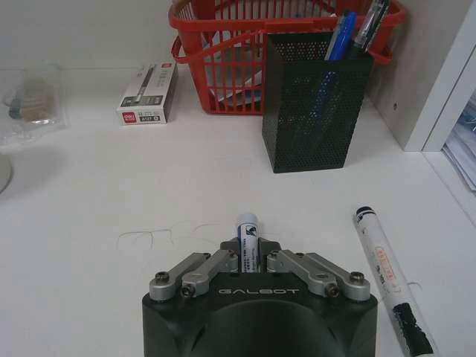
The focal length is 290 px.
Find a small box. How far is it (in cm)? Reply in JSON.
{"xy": [147, 92], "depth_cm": 37.7}
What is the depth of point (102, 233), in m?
0.241
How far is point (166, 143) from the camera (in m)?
0.332
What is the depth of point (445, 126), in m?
0.286
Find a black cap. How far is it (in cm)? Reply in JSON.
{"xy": [364, 210], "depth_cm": 23.3}
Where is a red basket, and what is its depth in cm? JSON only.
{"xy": [296, 25], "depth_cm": 27.2}
